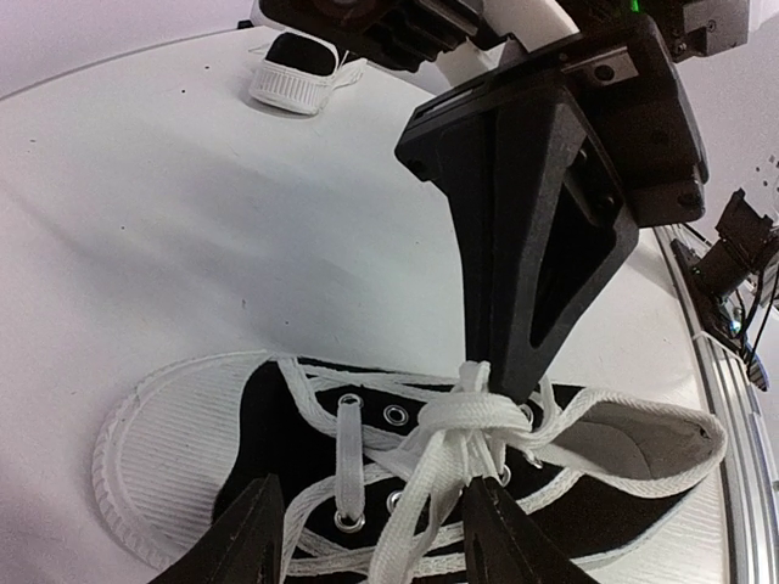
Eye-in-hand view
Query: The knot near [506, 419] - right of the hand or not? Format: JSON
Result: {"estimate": true}
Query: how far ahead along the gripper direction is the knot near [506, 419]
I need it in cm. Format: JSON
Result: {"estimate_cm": 0.8}
